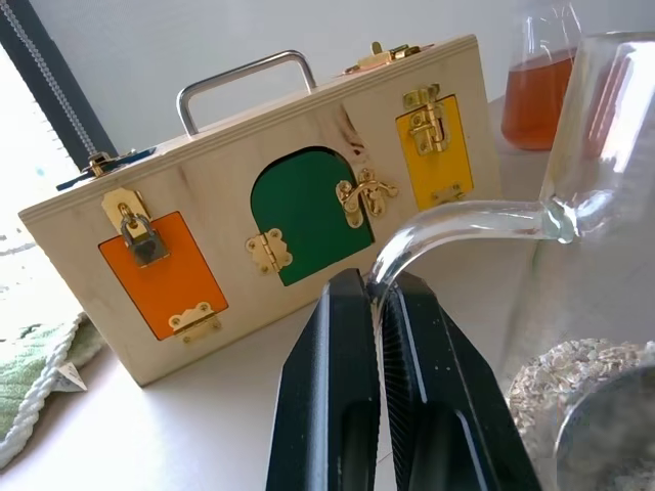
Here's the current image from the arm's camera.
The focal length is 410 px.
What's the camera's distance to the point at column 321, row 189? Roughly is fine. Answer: 24 centimetres
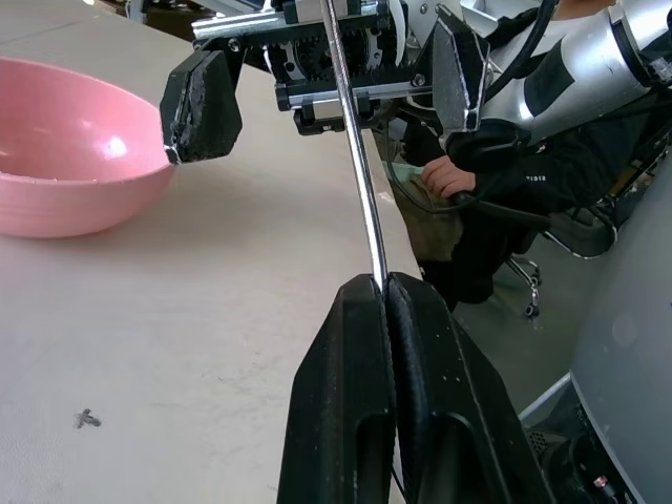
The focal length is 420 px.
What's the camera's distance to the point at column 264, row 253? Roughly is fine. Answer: 29 centimetres
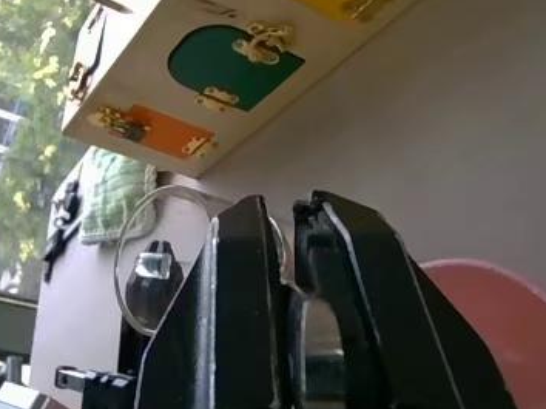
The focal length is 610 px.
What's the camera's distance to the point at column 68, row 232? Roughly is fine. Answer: 79 centimetres
